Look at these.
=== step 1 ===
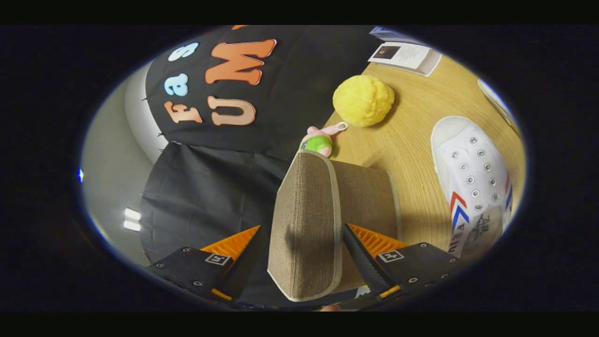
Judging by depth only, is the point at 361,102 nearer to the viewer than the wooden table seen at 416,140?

nope

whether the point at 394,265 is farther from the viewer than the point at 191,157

nope

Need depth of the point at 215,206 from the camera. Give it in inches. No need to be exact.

The point at 215,206 has a depth from the camera of 33 in.

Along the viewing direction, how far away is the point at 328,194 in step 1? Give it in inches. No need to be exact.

Along the camera's viewing axis, the point at 328,194 in step 1 is 7 in out.

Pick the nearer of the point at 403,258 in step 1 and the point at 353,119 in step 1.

Comparing the point at 403,258 in step 1 and the point at 353,119 in step 1, the smaller distance from the camera belongs to the point at 403,258 in step 1.

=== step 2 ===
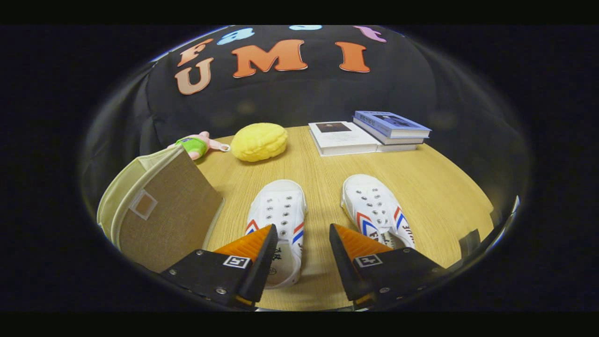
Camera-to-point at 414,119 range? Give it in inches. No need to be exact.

The depth at the point at 414,119 is 29 in.

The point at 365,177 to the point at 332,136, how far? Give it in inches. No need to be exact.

The point at 365,177 and the point at 332,136 sit about 10 in from each other.

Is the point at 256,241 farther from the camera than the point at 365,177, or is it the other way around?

Of the point at 256,241 and the point at 365,177, the more distant from the viewpoint is the point at 365,177.

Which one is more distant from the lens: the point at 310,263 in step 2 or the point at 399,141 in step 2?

Given the point at 310,263 in step 2 and the point at 399,141 in step 2, the farther one from the lens is the point at 399,141 in step 2.

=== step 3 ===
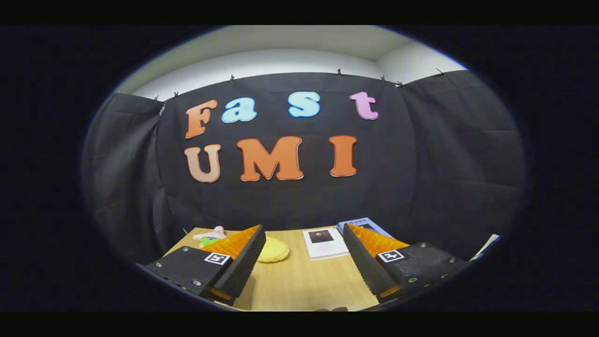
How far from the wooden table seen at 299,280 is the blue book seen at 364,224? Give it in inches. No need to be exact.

Between the blue book seen at 364,224 and the wooden table seen at 299,280, the distance is 22 in.

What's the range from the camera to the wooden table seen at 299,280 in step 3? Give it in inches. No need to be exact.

The depth of the wooden table seen at 299,280 in step 3 is 18 in.

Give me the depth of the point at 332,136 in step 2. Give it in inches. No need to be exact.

The point at 332,136 in step 2 appears at a camera distance of 18 in.

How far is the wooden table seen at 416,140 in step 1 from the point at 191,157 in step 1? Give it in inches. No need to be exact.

In the real scene, the wooden table seen at 416,140 in step 1 and the point at 191,157 in step 1 are separated by 49 in, point to point.

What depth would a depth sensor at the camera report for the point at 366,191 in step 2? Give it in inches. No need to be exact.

The point at 366,191 in step 2 appears at a camera distance of 9 in.

